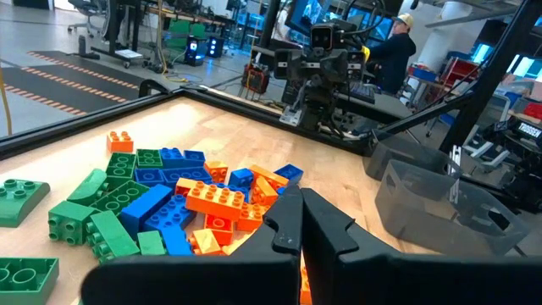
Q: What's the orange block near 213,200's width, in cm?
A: About 3.2 centimeters.
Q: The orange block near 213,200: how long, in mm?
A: About 61 millimeters.
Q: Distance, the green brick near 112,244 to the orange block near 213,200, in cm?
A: About 10.9 centimeters.
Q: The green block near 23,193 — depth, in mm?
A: About 273 millimeters.
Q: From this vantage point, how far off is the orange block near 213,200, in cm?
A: About 31.3 centimeters.
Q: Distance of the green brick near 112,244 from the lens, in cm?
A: About 23.3 centimeters.
